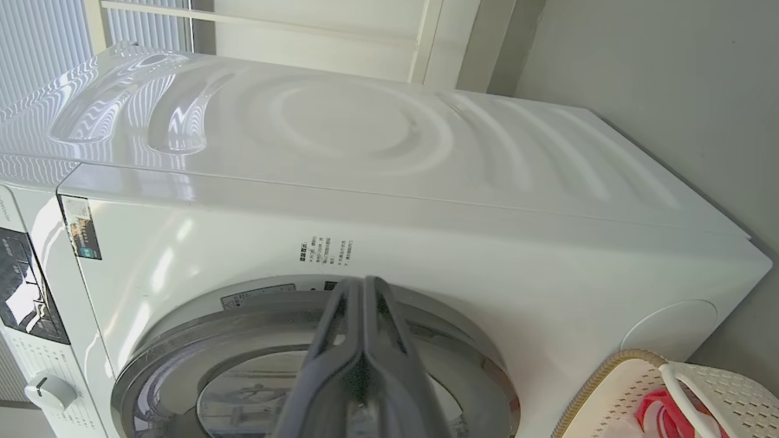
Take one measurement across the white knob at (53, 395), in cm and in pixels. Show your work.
Real size ≈ 5.2 cm
Opposite edges: (31, 379), (68, 406)
Size in pixels = √((68 − 31)² + (406 − 379)²) = 46 px
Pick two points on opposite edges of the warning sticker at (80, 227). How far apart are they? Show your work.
Real size ≈ 6.0 cm
Opposite edges: (73, 196), (88, 258)
Size in pixels = √((88 − 73)² + (258 − 196)²) = 64 px
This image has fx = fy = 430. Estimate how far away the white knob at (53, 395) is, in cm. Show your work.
Distance from the camera = focal length × real size ÷ size in pixels = 430 × 5.2 ÷ 46 = 48.6 cm
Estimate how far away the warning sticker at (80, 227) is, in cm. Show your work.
Distance from the camera = focal length × real size ÷ size in pixels = 430 × 6.0 ÷ 64 = 40.3 cm
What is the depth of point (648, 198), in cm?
51.7
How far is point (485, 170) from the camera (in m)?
0.524
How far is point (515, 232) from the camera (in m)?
0.413
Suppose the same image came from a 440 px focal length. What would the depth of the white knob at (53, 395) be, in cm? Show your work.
Distance from the camera = focal length × real size ÷ size in pixels = 440 × 5.2 ÷ 46 = 49.7 cm
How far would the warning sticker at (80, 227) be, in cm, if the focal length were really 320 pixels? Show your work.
Distance from the camera = focal length × real size ÷ size in pixels = 320 × 6.0 ÷ 64 = 30.0 cm
